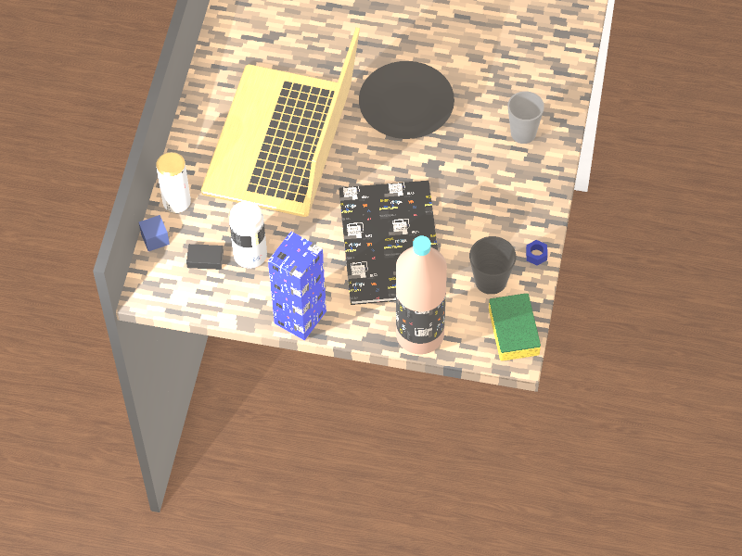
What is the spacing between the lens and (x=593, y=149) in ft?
15.947

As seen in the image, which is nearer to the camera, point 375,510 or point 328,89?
point 328,89

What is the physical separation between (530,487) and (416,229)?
92.0 cm

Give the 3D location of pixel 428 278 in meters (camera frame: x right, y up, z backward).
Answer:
(0.099, -0.001, -3.603)

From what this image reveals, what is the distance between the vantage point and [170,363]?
4.443m

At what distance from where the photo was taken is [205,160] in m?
4.033

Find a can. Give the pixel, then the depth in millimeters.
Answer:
[173,182], 3877 millimeters

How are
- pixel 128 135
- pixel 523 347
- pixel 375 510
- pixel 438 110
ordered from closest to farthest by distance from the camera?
pixel 523 347 → pixel 438 110 → pixel 375 510 → pixel 128 135

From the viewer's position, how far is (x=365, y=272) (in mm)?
3886

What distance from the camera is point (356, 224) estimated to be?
3940mm

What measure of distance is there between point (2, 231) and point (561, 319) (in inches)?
52.35

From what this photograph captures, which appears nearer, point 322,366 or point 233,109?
point 233,109

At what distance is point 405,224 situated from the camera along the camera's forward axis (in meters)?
3.939

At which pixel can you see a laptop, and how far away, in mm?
(278,137), 4044 mm

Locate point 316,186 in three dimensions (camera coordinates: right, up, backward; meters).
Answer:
(-0.102, 0.172, -3.965)

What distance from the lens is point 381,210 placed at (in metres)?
3.955

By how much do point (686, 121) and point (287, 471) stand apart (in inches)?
52.31

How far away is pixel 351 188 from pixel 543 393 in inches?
38.17

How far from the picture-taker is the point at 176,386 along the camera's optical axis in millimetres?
4554
